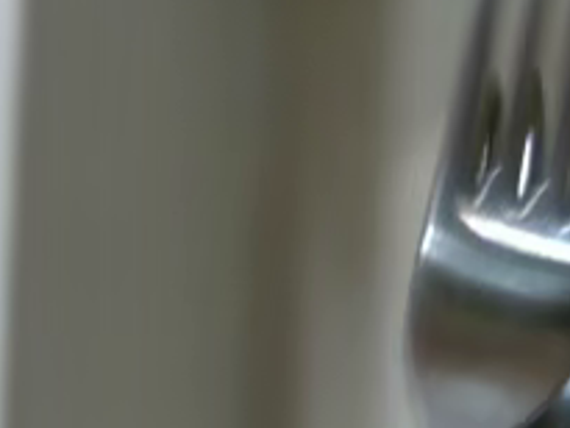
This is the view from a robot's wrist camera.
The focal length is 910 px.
How far from the camera would you say the spot at (348, 1) is?
approximately 143 mm
In this picture, how far from the camera is the spot at (232, 179)?
approximately 148 mm
What depth does the camera see the spot at (234, 337) at?
approximately 148 mm
Say whether the spot at (368, 257) is located less than 300 mm from the camera that shot this. Yes or no?
yes
